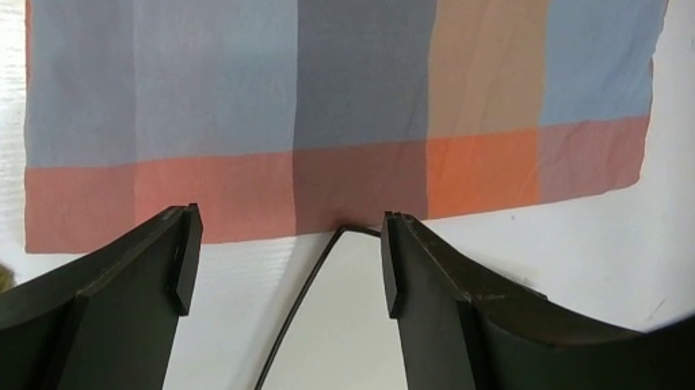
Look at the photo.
(1) What is the distance between the camera and the cloth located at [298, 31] (cm)?
Solution: 33.3 centimetres
